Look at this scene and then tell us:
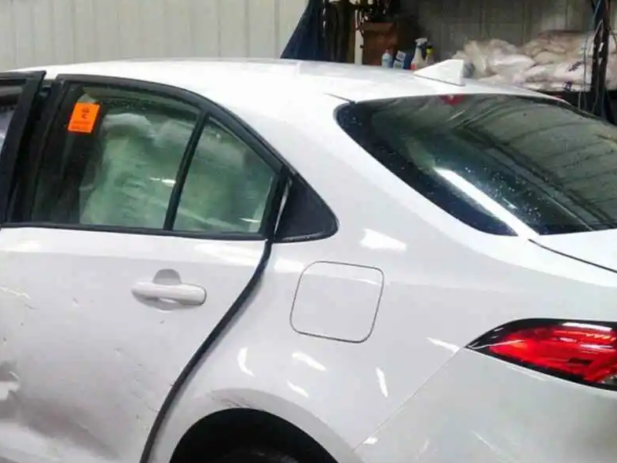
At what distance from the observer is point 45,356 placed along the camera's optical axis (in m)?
2.61

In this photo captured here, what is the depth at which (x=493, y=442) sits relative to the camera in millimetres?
1767

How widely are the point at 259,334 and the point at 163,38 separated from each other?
617cm

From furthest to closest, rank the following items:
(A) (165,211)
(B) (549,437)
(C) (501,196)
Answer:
1. (A) (165,211)
2. (C) (501,196)
3. (B) (549,437)

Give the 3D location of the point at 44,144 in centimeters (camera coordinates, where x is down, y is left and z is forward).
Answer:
(-23, 72, 284)

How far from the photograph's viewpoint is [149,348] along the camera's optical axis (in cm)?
234

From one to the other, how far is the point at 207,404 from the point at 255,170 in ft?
1.76

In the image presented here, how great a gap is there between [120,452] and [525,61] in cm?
368

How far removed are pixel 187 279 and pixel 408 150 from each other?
56cm

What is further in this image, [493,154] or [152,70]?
[152,70]

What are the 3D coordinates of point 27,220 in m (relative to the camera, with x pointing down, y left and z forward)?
(-0.03, 0.75, 2.77)

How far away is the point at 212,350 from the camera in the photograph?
2.22 meters

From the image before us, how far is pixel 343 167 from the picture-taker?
84.7 inches

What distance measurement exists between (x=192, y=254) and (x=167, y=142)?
1.29 ft

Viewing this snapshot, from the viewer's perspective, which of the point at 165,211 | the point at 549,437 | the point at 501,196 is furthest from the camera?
the point at 165,211

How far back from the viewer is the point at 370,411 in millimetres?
1910

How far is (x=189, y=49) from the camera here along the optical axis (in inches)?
309

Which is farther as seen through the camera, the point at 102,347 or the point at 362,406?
the point at 102,347

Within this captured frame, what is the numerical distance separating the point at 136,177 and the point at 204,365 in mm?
629

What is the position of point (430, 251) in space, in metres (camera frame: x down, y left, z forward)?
(0.04, -0.23, 1.94)

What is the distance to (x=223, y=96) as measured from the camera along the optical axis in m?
2.47

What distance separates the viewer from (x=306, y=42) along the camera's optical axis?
20.3 feet

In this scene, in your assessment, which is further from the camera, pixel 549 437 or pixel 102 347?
pixel 102 347
